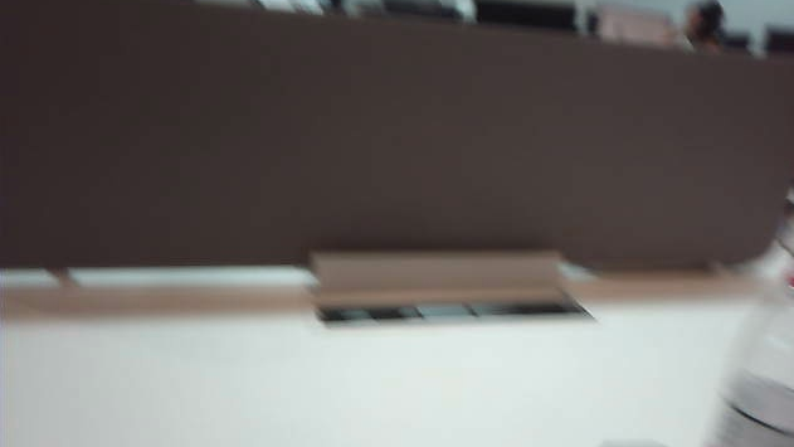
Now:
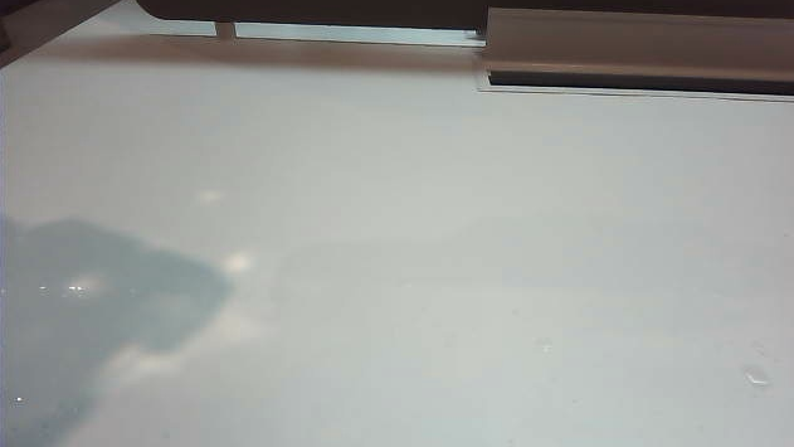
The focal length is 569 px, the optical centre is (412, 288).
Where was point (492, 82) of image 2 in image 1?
[325, 317]
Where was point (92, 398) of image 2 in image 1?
out of view
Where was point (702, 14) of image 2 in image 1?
[484, 251]
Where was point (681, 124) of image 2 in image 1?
[476, 350]
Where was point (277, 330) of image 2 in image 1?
out of view
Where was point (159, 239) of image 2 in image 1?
out of view
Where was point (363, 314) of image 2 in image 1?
out of view
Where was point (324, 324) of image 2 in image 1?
out of view
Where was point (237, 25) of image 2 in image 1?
[81, 276]
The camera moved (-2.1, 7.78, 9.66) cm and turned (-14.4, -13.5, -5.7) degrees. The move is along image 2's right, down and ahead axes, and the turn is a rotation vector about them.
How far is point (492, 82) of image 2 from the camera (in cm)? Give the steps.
In image 1: (325, 317)
Lens distortion: small
With the camera's turn undone = (325, 317) rotated by (14.4, 13.5, 5.7) degrees = (465, 170)
Disparity in y = 170 − 82 = 88 px
Pixels from centre = 170 − 288 = -118 px
Depth = (focal length × move down − pixels from centre × move ahead) / disparity = (569 × 7.78 − (-118) × 9.66) / 88 = (4426.82 − (-1139.88)) / 88 = 5566.7 / 88 = 63.3 cm
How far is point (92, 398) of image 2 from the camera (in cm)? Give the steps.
In image 1: out of view, so can't triangulate
Depth ≈ 26.7 cm
